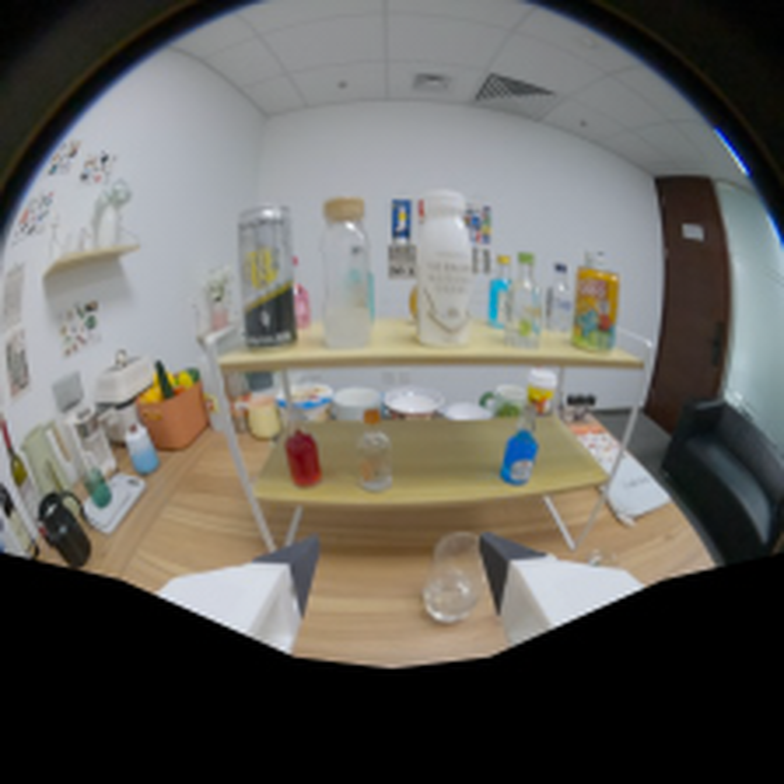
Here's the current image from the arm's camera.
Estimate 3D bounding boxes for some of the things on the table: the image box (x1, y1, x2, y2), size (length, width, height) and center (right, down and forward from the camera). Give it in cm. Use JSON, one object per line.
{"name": "clear glass cup", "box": [424, 532, 486, 623], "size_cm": [7.0, 6.7, 13.2], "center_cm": [7.2, 23.5, 30.6]}

